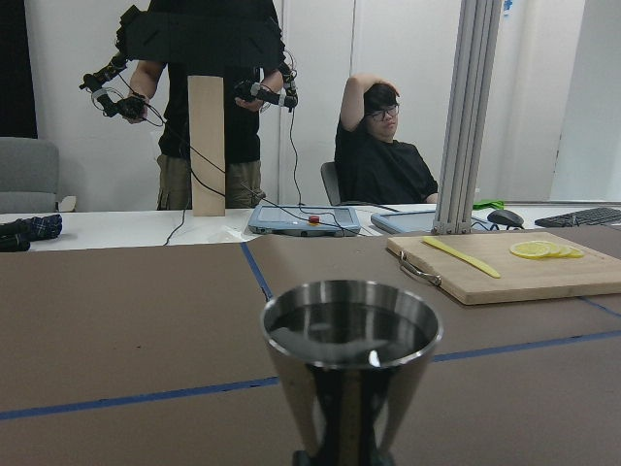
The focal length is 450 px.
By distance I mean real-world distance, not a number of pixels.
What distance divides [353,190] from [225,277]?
4.659 feet

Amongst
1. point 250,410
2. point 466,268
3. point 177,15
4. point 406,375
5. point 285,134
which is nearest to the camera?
point 406,375

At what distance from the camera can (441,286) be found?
0.607m

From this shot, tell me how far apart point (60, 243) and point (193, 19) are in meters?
0.662

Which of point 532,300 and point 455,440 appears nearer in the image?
point 455,440

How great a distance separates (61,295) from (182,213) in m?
0.850

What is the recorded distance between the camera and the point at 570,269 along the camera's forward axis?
64.9 centimetres

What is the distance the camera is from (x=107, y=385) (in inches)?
14.69

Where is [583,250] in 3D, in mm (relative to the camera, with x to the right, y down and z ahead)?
(451, 25, 746)

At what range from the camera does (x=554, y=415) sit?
1.186 ft

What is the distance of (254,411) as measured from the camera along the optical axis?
1.153 ft

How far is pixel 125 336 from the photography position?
453 mm

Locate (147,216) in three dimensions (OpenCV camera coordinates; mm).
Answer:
(-471, -54, 1304)

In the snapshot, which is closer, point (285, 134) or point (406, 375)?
point (406, 375)

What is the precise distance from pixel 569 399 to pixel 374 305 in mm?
277

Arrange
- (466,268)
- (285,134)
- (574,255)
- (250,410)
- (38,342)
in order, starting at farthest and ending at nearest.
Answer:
(285,134) > (574,255) > (466,268) > (38,342) > (250,410)

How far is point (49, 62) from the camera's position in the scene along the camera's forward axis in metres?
2.252

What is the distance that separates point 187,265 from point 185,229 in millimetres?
568

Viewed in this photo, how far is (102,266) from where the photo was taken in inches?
25.03

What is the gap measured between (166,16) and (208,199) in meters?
0.497

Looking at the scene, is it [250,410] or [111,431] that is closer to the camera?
[111,431]

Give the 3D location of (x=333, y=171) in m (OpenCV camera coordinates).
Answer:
(0.099, -0.285, 1.999)

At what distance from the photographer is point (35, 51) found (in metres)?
2.219
